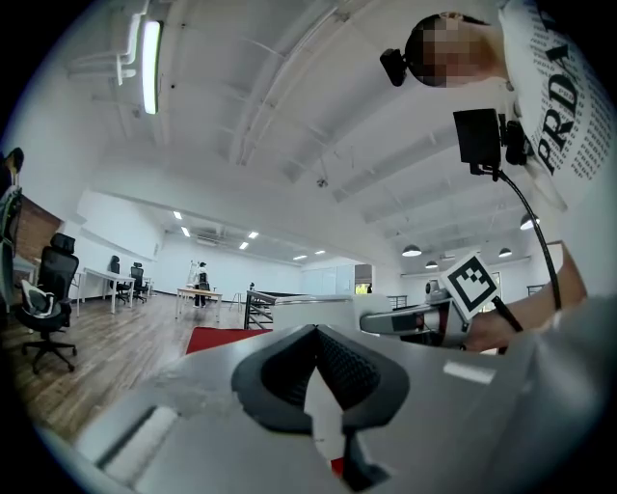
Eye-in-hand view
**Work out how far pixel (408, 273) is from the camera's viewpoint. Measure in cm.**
527.9

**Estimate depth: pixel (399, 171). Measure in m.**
2.368

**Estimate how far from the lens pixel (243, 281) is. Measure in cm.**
580.5

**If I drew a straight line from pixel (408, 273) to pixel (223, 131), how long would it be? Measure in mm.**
7025

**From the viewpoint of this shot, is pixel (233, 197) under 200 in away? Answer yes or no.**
yes

